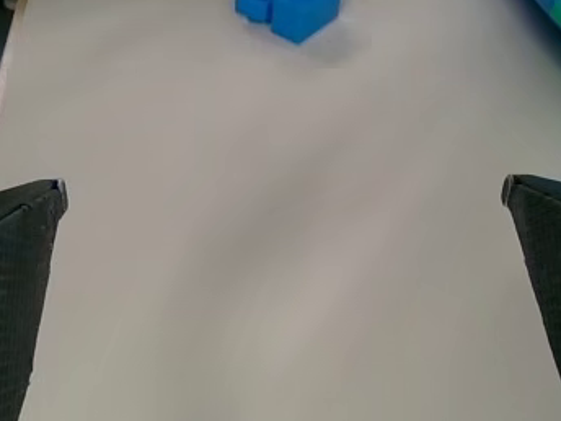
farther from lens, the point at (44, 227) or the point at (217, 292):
The point at (217, 292)
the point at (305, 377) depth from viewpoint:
16.7 centimeters
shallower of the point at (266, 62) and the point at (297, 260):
The point at (297, 260)
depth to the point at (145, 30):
26.7 centimeters
